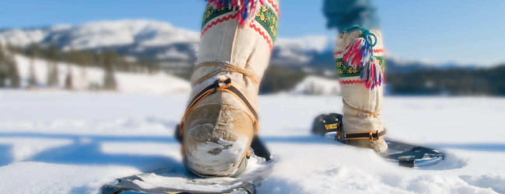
From where this photo was taken, how far away is the point at [226, 133]?
74.3 cm.
Estimate the true distance between the teal cord loop @ [363, 34] and the colorful tassel @ [364, 58].
7.3 cm.
The colorful tassel @ [364, 58] is how far from the camera?
108.3 cm.
Which is nearer to the camera, would you say: the teal cord loop @ [363, 34] or the point at [213, 17]?
The point at [213, 17].
